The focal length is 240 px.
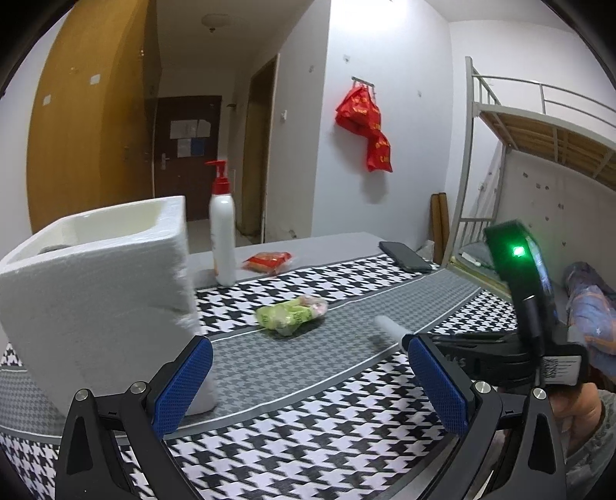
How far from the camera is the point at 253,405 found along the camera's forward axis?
0.616ft

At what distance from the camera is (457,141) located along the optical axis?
184.9 cm

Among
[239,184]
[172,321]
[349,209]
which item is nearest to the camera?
[172,321]

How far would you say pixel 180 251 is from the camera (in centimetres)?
11.7

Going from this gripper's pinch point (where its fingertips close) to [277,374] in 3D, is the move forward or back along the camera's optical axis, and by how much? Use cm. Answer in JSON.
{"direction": "forward", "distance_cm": 9.5}

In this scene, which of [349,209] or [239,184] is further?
[239,184]

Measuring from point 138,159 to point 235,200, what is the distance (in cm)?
150.0

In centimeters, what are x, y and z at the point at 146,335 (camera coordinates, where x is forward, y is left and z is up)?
(11.8, 10.2, -4.3)

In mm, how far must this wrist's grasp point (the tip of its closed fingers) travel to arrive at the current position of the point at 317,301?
181

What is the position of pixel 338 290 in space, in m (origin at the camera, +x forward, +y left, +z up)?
(0.391, -0.048, -0.038)

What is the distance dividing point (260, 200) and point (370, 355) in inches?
106.33

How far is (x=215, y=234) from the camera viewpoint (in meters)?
0.336

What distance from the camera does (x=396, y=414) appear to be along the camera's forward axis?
0.184 meters

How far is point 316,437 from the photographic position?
0.163m

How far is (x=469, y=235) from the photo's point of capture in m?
1.486

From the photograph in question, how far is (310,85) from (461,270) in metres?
1.560

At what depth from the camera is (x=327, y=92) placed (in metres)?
1.156

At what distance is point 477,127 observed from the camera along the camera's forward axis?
1.584 metres

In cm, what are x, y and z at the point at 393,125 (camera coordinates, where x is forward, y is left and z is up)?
(148.3, -63.3, 108.2)

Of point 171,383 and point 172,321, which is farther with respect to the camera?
point 172,321

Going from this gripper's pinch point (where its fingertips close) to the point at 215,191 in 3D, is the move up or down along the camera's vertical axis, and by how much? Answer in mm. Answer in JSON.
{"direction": "up", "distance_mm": 151}

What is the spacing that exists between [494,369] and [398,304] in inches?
10.75

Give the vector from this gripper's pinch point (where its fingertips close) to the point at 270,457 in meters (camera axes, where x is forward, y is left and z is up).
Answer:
(0.011, 0.031, -0.116)

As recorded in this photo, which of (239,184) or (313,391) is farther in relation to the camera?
(239,184)

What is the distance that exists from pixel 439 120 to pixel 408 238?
49.16 inches

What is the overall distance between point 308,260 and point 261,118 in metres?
2.535

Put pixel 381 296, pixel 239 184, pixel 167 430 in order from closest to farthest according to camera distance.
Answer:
pixel 167 430
pixel 381 296
pixel 239 184
